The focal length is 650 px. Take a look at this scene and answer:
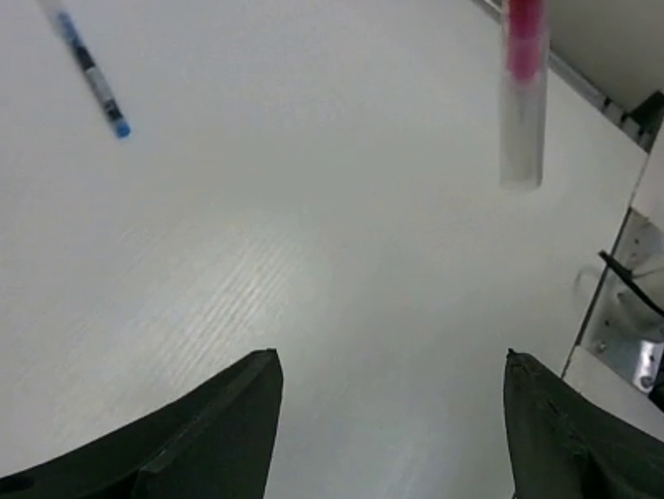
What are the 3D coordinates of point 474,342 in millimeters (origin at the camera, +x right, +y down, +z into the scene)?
(125, 81, 556)

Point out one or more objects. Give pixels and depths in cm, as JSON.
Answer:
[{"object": "blue pen", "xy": [86, 62], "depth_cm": 54.2}, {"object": "red pen", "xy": [520, 70], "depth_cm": 14.6}]

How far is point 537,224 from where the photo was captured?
64.2cm

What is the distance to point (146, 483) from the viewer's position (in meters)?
0.08

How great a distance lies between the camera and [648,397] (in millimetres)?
596

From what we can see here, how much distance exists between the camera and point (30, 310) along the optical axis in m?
0.45

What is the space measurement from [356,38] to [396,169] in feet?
0.49

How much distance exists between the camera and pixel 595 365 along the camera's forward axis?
589 millimetres

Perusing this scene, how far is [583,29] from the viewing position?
0.80m

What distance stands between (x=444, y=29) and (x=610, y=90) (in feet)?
0.91

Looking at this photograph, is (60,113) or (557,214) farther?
(557,214)

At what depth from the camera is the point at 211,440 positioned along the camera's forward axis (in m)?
0.10

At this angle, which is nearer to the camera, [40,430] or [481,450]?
[40,430]

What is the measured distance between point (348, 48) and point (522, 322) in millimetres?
316

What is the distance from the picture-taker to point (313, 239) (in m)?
0.55

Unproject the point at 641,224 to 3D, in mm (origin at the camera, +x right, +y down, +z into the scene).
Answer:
(346, -29, 692)

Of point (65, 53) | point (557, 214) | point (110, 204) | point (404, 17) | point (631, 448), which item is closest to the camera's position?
point (631, 448)

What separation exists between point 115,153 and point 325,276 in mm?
185
